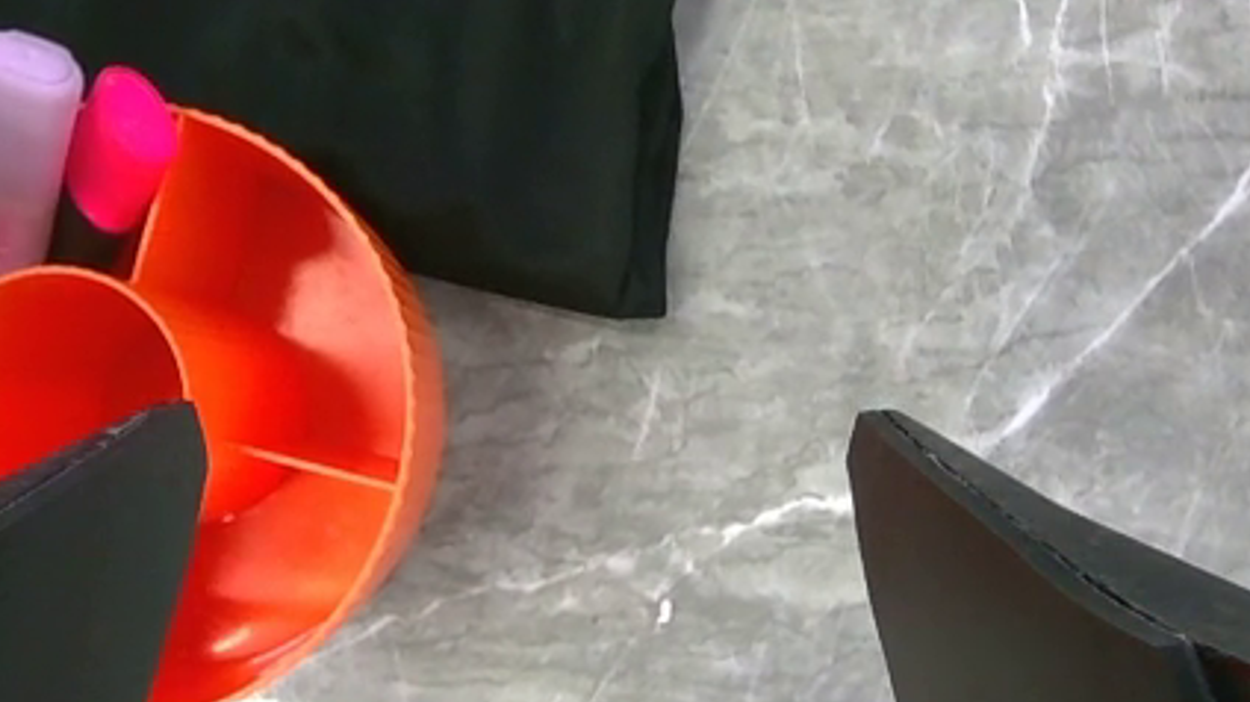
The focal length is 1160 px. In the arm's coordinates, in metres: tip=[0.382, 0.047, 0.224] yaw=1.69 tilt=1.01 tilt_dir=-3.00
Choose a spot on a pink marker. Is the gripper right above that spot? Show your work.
Pink marker: at (119, 157)
Going straight down, the gripper lands at: (578, 444)
Gap right in the image ≈ -0.098 m
Gap up in the image ≈ 0.063 m
Image right, in the arm's axes = (cos(yaw), sin(yaw)) = (cos(1.69), sin(1.69)) = (-0.119, 0.993)
Image up, in the arm's axes = (-sin(yaw), cos(yaw)) = (-0.993, -0.119)
Move = gap right × image right + gap up × image up = -0.098 × (-0.119, 0.993) + 0.063 × (-0.993, -0.119) = (-0.051, -0.105) m
Goal = tip + move = (0.382, 0.047) + (-0.051, -0.105) = (0.331, -0.058) m
Distance to move = √((-0.051)² + (-0.105)²) = 0.117 m
Lined up (within 0.02 m)? 0.117 ≥ 0.02, so no
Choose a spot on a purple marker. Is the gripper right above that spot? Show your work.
Purple marker: at (22, 84)
Going straight down, the gripper lands at: (578, 444)
Gap right in the image ≈ -0.112 m
Gap up in the image ≈ 0.074 m
Image right, in the arm's axes = (cos(yaw), sin(yaw)) = (cos(1.69), sin(1.69)) = (-0.119, 0.993)
Image up, in the arm's axes = (-sin(yaw), cos(yaw)) = (-0.993, -0.119)
Move = gap right × image right + gap up × image up = -0.112 × (-0.119, 0.993) + 0.074 × (-0.993, -0.119) = (-0.060, -0.120) m
Goal = tip + move = (0.382, 0.047) + (-0.060, -0.120) = (0.322, -0.073) m
Distance to move = √((-0.060)² + (-0.120)²) = 0.134 m
Lined up (within 0.02 m)? 0.134 ≥ 0.02, so no
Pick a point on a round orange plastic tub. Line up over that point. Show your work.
Round orange plastic tub: at (263, 311)
Going straight down, the gripper lands at: (578, 444)
Gap right in the image ≈ -0.092 m
Gap up in the image ≈ 0.038 m
Image right, in the arm's axes = (cos(yaw), sin(yaw)) = (cos(1.69), sin(1.69)) = (-0.119, 0.993)
Image up, in the arm's axes = (-sin(yaw), cos(yaw)) = (-0.993, -0.119)
Move = gap right × image right + gap up × image up = -0.092 × (-0.119, 0.993) + 0.038 × (-0.993, -0.119) = (-0.027, -0.096) m
Goal = tip + move = (0.382, 0.047) + (-0.027, -0.096) = (0.355, -0.049) m
Distance to move = √((-0.027)² + (-0.096)²) = 0.100 m
Lined up before the move (within 0.02 m)? 0.100 ≥ 0.02, so no
